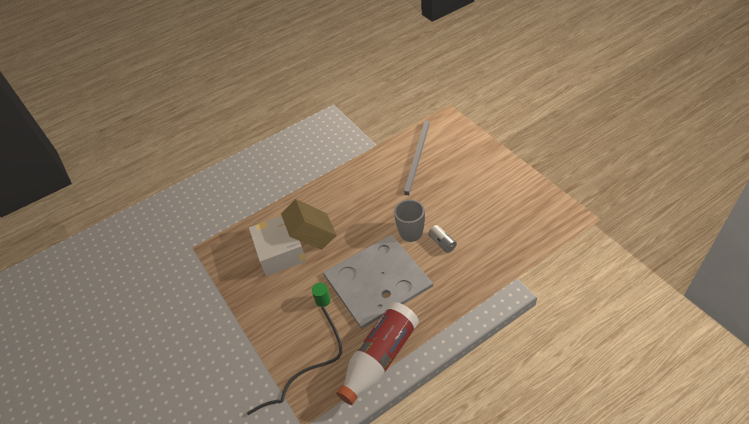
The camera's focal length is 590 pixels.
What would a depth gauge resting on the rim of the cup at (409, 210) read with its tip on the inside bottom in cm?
5.9
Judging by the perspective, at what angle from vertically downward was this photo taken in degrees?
41
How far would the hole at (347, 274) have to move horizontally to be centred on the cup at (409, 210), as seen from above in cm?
14.8
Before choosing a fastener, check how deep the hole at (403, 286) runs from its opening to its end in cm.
0.4
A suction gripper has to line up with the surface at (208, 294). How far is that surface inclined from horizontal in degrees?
0
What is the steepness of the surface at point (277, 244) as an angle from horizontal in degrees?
0
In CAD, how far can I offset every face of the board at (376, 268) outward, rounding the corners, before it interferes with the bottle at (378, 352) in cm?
1.0
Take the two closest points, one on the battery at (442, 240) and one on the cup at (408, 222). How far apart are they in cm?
1.1
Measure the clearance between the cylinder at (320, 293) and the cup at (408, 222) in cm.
16.9
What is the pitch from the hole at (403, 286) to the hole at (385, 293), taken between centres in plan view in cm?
3.3
